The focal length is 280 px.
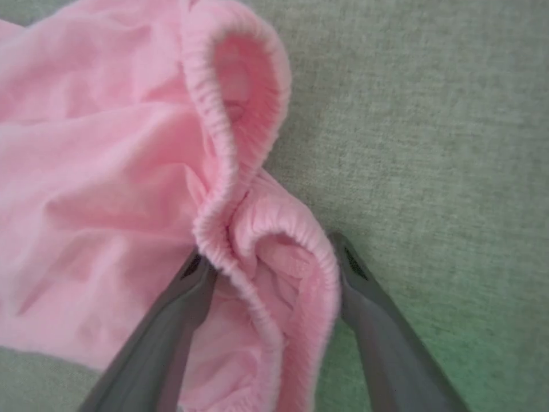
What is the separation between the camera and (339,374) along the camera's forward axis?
94mm

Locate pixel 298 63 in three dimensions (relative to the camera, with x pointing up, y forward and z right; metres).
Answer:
(0.047, 0.093, 0.008)

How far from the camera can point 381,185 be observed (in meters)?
0.09

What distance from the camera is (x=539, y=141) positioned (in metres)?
0.08

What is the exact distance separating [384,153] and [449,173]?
20mm

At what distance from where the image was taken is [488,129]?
0.08 meters

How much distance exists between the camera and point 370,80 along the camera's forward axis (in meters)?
0.09

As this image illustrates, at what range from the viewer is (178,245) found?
3.79 inches

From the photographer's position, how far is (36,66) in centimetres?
10.1

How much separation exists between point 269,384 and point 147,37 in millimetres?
124

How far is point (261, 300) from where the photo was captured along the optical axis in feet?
0.30

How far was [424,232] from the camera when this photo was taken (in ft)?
0.28

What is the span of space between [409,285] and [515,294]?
2.9 cm

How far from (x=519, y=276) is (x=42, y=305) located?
153 mm

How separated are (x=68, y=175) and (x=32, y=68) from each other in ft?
0.15

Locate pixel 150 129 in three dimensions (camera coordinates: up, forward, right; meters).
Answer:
(0.024, 0.089, -0.039)

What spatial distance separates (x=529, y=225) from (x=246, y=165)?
3.30 inches

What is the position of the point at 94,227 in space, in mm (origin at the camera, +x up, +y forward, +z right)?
(-7, 91, -59)
